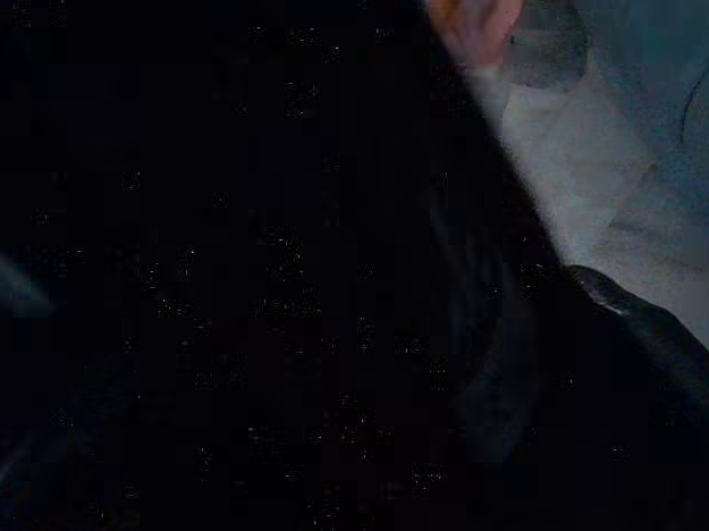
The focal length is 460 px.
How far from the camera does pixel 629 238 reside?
0.77m

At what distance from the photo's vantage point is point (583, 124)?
0.93 metres

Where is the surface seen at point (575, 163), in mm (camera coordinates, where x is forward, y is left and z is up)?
(890, -438, 201)

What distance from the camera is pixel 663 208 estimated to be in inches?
30.40

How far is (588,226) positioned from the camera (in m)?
0.81

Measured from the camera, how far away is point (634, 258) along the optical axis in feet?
2.45

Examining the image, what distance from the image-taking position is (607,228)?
0.79 metres

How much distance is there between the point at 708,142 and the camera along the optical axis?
1.402ft

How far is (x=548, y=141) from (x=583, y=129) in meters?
0.07

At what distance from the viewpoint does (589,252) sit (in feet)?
2.57

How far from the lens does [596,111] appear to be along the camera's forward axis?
931mm

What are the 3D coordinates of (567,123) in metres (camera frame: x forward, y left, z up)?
(0.947, -0.450, 0.301)

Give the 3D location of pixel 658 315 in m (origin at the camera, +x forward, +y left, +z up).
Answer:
(0.070, -0.047, -0.008)
